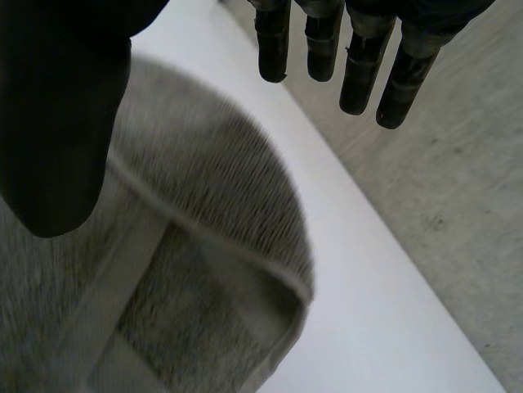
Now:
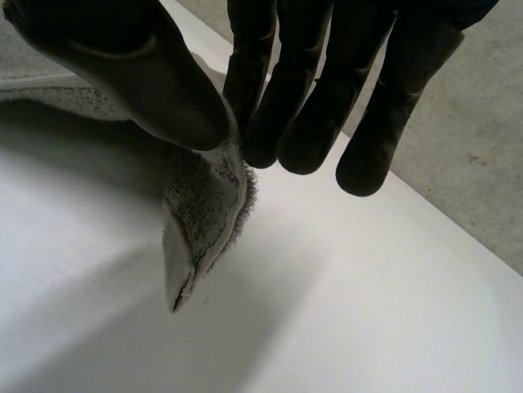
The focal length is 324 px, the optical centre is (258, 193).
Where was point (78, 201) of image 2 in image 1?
out of view
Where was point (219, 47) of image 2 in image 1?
[286, 111]
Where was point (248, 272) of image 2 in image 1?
out of view
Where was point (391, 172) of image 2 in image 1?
[442, 306]
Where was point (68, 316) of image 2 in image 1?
out of view
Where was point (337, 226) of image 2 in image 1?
out of view
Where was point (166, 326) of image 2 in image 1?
out of view
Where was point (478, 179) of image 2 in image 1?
out of view
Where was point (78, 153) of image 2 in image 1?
[19, 277]
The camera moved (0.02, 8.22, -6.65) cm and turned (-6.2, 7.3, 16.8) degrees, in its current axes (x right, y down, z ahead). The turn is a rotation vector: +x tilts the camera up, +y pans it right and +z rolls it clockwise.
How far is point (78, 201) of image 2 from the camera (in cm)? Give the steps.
In image 1: out of view, so can't triangulate
Estimated depth ≈ 17.9 cm
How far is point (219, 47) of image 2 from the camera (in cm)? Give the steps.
In image 1: (286, 111)
Lens distortion: small
Corrected for the turn = (286, 111) rotated by (6.2, -7.3, -16.8) degrees = (214, 74)
Shift in y = 74 - 47 = 27 px
Pixels from centre = 74 - 193 = -119 px
Depth = (focal length × move down - pixels from centre × move ahead) / shift = (324 × 8.22 - (-119) × (-6.65)) / 27 = (2663.28 - 791.35) / 27 = 1871.93 / 27 = 69.3 cm
